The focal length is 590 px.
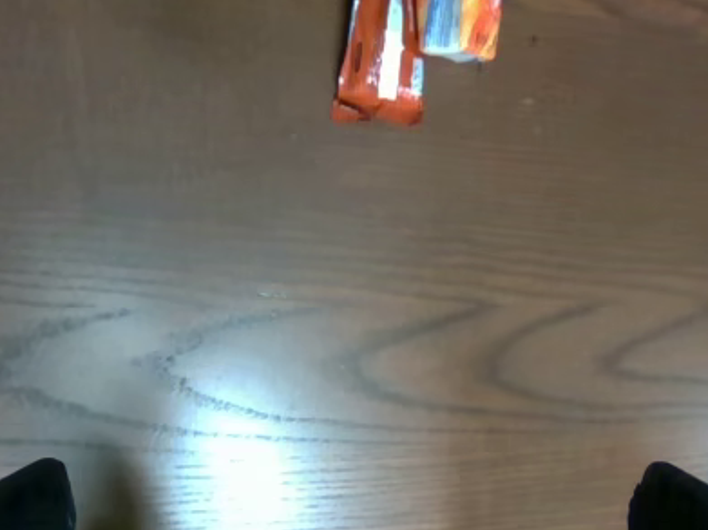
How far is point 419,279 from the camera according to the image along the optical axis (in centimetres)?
36.9

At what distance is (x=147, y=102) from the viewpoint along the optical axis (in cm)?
31.0

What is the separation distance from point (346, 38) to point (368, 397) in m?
0.216

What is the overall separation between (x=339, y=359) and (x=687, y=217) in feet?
0.856

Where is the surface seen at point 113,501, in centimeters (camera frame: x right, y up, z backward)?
(-14.6, -14.4, -34.8)

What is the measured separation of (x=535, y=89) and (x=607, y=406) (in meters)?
0.231

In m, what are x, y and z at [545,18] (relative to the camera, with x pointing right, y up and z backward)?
(0.114, 0.147, -0.356)

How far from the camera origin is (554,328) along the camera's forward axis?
15.79 inches

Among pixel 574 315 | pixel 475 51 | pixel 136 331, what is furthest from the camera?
pixel 574 315

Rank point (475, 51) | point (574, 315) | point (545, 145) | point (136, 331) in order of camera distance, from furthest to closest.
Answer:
point (574, 315)
point (545, 145)
point (136, 331)
point (475, 51)

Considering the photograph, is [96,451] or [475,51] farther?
[96,451]

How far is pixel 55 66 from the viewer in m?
0.296

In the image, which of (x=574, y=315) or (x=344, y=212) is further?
(x=574, y=315)

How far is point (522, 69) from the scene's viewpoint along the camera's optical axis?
0.358 meters

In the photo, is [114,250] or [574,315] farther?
[574,315]

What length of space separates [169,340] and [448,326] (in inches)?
6.82

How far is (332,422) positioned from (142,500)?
0.126 m

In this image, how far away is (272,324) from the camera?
35.2cm

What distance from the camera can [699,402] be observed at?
1.466 feet

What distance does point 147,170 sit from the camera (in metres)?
0.317

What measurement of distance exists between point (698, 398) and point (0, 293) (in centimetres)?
48.0

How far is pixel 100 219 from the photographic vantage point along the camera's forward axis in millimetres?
316

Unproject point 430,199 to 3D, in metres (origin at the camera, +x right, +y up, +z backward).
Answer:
(0.046, 0.039, -0.360)
